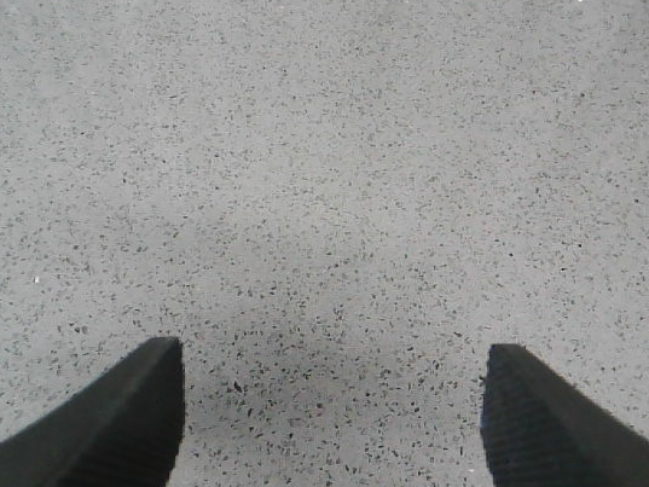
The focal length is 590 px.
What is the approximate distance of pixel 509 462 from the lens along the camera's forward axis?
10.4cm

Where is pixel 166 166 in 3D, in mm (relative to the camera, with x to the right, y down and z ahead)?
(-95, -46, 359)

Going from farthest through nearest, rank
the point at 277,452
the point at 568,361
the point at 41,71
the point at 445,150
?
the point at 41,71 > the point at 445,150 > the point at 568,361 > the point at 277,452

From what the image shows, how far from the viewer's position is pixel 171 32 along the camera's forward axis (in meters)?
0.422

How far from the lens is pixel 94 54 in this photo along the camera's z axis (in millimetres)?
407

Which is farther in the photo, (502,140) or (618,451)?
(502,140)

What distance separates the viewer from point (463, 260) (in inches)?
13.02

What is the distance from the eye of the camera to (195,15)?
1.418 feet

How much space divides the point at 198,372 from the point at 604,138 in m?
0.289

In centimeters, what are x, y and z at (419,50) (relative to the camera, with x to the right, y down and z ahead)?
(6.8, -13.7, 42.0)

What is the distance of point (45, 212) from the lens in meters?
0.339

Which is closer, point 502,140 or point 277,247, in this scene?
point 277,247

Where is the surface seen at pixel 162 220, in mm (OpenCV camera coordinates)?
(-91, -13, 338)

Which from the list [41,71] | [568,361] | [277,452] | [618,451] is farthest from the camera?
[41,71]

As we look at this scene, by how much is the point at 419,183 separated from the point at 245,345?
0.470ft

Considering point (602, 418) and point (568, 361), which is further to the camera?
point (568, 361)

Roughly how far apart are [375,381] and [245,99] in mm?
204

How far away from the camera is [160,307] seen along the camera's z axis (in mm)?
311

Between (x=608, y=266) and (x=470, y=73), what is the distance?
163 millimetres

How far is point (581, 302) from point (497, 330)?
0.168ft

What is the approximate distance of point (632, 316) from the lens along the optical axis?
1.037 ft

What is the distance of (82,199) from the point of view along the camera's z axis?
34.4 centimetres

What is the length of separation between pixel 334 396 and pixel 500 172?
17.5 centimetres
